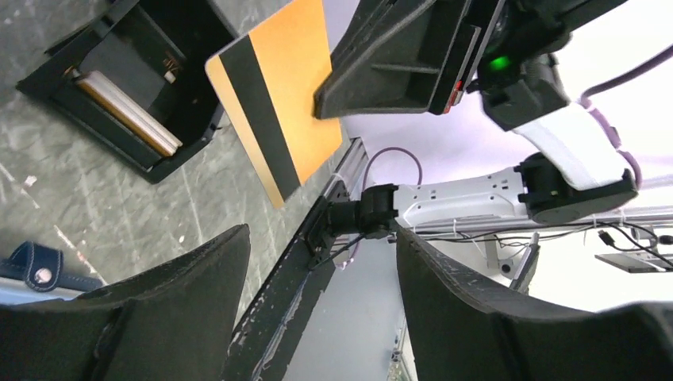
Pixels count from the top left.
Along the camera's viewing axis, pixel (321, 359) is 58cm out.
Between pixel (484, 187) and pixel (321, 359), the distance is 39cm.
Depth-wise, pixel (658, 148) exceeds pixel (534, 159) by 17cm.
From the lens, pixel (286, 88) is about 14cm away.
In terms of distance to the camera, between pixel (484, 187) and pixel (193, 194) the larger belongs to pixel (484, 187).
